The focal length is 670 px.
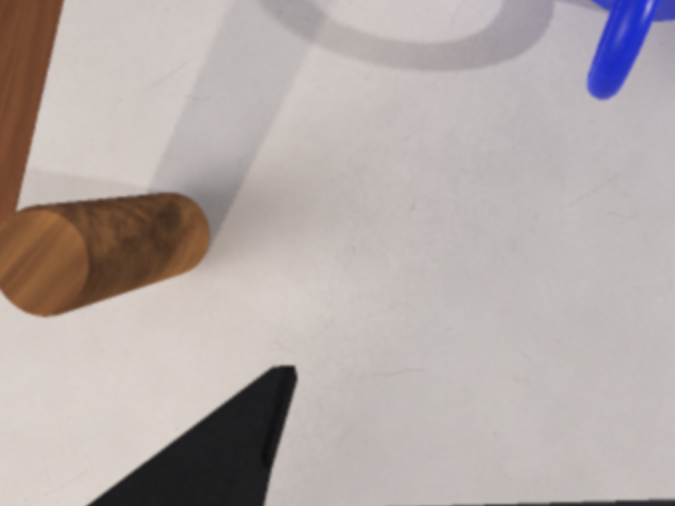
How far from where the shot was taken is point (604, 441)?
0.813ft

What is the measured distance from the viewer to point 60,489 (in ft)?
1.043

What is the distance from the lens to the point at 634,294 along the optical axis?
9.31 inches

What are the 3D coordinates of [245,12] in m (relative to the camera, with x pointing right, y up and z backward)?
(-0.034, 0.095, -0.265)

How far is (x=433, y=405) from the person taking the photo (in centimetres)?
26.6

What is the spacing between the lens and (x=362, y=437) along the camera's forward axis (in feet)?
0.905

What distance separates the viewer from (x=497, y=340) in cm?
25.4

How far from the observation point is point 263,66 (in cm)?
26.6

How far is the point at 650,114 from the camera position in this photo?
22.5 cm
